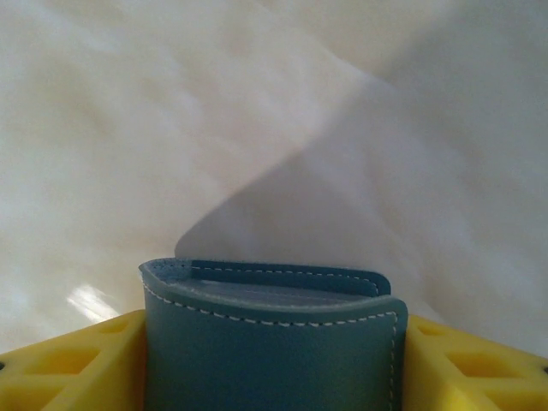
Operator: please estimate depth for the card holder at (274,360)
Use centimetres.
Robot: ~6.2 centimetres
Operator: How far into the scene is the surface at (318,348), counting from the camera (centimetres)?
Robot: ~6.4 centimetres
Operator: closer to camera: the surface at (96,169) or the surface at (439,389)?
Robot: the surface at (439,389)
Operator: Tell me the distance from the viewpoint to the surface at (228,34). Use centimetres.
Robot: ~9.7 centimetres
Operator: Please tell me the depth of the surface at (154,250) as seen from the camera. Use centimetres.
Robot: ~10.0 centimetres
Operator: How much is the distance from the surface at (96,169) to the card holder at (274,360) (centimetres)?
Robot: ~7.4 centimetres
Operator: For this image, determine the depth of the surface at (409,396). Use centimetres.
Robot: ~8.1 centimetres
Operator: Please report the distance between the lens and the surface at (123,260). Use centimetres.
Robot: ~10.0 centimetres
